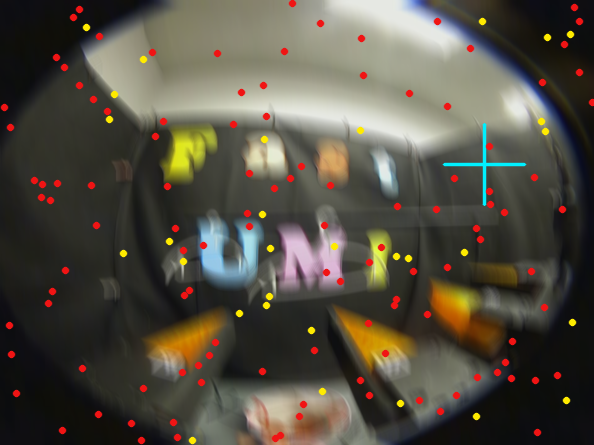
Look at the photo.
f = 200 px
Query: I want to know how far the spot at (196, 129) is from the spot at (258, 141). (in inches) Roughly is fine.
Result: Taking depth into account, the spot at (196, 129) and the spot at (258, 141) are 16in apart.
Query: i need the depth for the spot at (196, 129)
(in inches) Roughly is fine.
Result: From the lens, the spot at (196, 129) is about 37in away.
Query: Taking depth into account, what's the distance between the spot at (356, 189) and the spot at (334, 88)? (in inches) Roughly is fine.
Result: The Euclidean distance from the spot at (356, 189) to the spot at (334, 88) measures 42in.
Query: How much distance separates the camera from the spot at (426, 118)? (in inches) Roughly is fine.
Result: The scene depth at the spot at (426, 118) is 60in.
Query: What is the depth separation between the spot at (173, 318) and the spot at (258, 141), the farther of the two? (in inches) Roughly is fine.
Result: How much farther the spot at (258, 141) is than the spot at (173, 318) from the camera: 10in.
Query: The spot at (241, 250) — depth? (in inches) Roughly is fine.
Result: The spot at (241, 250) appears at a camera distance of 36in.
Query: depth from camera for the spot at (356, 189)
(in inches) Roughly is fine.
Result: The range from the camera to the spot at (356, 189) is 44in.
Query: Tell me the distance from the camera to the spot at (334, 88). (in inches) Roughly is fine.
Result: The distance between the lens and the spot at (334, 88) is 51in.
